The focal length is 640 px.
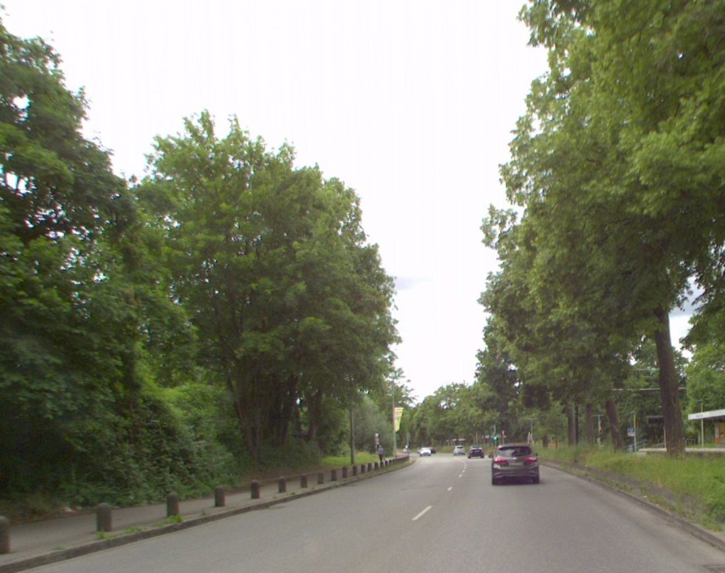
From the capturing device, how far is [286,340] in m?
34.2

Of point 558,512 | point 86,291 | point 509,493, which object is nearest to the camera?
point 558,512

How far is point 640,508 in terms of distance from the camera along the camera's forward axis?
1275cm

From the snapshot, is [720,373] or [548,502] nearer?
[548,502]

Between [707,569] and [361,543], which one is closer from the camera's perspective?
[707,569]

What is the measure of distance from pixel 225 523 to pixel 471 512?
562cm

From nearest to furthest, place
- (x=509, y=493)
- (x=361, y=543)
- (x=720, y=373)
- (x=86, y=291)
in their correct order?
1. (x=361, y=543)
2. (x=86, y=291)
3. (x=509, y=493)
4. (x=720, y=373)

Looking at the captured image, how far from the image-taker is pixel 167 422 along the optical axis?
2171cm

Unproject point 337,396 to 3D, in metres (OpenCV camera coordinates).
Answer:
(-1.64, 8.49, 51.34)

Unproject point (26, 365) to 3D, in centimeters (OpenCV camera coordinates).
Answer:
(-633, 170, 1443)

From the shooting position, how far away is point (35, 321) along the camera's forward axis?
49.5 feet

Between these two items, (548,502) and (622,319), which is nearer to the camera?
(622,319)

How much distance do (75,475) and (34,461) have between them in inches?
42.2

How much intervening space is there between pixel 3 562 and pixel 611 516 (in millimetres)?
10012

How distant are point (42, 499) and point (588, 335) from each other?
1452cm

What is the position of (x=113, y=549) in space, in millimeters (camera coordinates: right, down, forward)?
(-4231, 4548, 11758)

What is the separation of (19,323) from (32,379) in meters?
1.68

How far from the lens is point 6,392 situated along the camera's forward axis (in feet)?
51.6

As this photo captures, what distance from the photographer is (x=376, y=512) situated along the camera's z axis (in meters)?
14.9

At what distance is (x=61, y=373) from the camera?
597 inches

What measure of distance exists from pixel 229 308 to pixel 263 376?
11.1 ft

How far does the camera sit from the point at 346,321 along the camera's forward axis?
2894 cm

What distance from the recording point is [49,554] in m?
10.6
